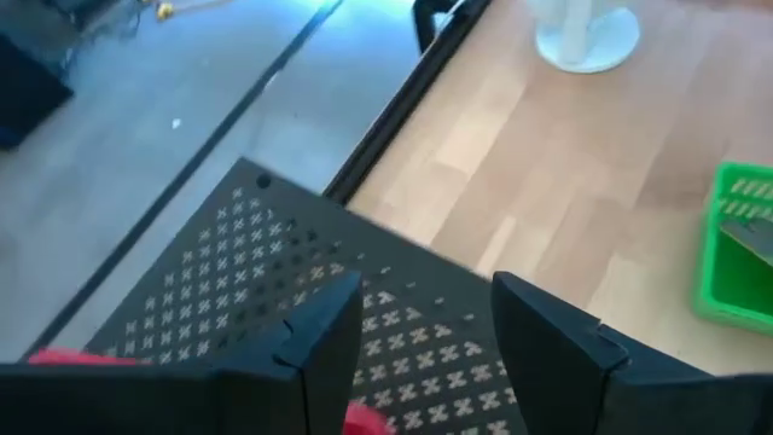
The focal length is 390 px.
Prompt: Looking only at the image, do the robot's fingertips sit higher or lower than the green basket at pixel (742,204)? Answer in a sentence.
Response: The robot's fingertips are lower in the image.

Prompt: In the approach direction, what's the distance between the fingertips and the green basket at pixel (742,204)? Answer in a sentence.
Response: In the pointing direction, the distance still to close between the jaws and the green basket at pixel (742,204) is 17 cm.

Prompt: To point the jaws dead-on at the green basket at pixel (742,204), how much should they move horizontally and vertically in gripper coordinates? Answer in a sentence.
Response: The in-plane displacement from the gripper axis to the green basket at pixel (742,204) amounts to 25 cm to the right and 3 cm down.

